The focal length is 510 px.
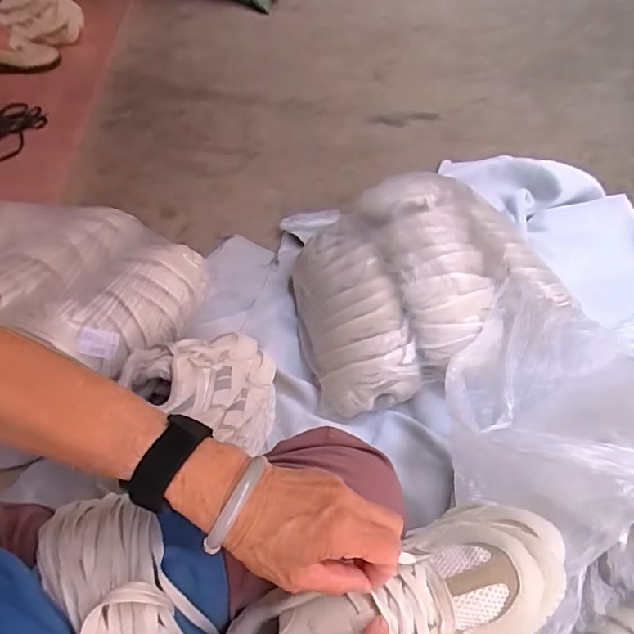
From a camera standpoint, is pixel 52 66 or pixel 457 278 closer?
pixel 457 278

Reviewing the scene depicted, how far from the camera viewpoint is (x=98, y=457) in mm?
290

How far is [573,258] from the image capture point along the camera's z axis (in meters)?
1.131

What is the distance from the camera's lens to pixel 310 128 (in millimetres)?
1561

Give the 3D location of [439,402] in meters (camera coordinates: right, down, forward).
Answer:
(0.217, 0.152, 0.874)

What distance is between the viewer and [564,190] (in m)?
1.179

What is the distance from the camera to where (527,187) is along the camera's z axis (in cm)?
118.8

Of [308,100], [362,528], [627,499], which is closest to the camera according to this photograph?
[362,528]

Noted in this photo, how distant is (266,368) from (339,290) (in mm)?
203

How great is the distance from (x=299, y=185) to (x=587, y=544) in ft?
3.432

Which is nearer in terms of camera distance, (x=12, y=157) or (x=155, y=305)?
(x=155, y=305)

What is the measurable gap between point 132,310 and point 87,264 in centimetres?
13.2

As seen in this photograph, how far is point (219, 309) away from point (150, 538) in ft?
2.316

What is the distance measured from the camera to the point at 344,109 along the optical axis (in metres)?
1.512

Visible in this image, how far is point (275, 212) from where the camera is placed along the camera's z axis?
51.14 inches

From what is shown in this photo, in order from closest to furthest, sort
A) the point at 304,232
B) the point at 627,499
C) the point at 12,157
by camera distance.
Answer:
1. the point at 627,499
2. the point at 304,232
3. the point at 12,157

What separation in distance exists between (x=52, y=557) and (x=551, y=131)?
1.508 m

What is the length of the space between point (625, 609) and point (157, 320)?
29.55 inches

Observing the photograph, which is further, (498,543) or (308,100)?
(308,100)

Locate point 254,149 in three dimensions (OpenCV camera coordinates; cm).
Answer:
(-16.2, -43.4, 142.6)

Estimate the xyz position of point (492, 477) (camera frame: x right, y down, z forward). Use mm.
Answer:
(223, 204, 612)

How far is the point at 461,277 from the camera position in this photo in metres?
0.845

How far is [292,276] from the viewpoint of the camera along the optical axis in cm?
107.2
